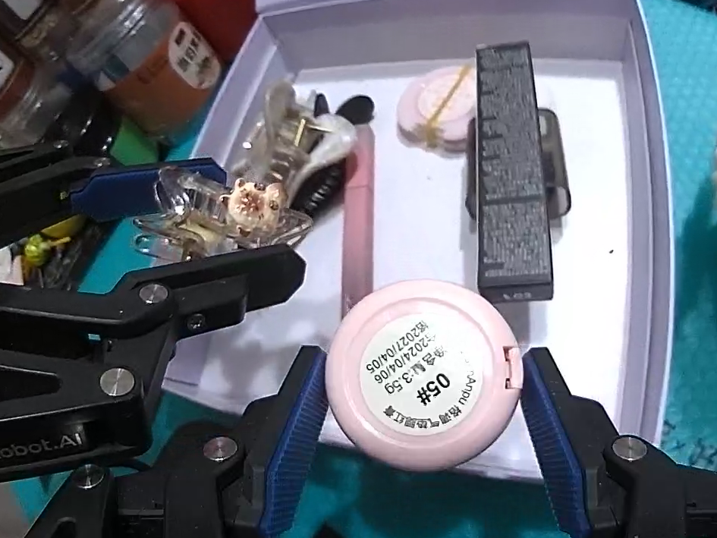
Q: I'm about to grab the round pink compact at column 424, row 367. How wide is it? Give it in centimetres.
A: 4.7
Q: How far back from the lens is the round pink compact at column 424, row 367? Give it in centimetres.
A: 10.7
